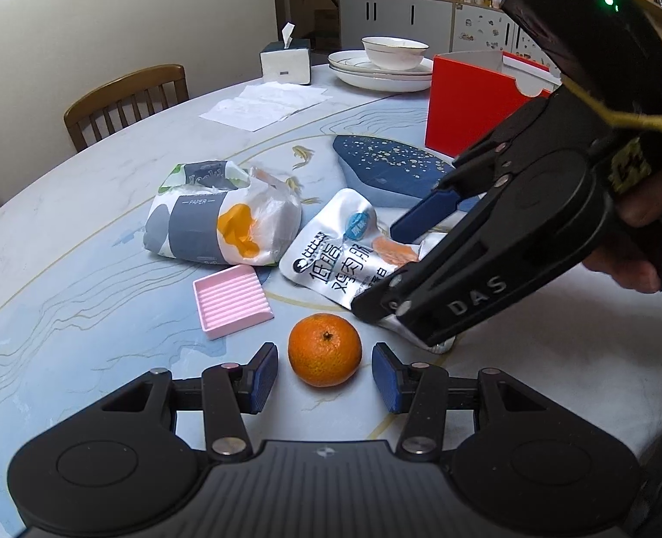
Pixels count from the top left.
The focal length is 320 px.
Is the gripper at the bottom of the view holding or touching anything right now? No, its jaws are open and don't appear to be gripping anything.
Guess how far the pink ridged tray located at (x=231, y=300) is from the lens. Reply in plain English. It's roughly 19.5 centimeters from the lens.
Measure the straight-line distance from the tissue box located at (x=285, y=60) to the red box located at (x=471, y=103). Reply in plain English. ~36.7 centimeters
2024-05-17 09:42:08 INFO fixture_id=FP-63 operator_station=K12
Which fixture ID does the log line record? FP-63
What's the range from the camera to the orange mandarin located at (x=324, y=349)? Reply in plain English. Looks like 13.7 centimeters.
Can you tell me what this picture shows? A black gripper reaches toward a small orange citrus fruit on a marble-patterned table, with snack packaging, a pink ridged tray, a red box, dishes and a second gripper around it.
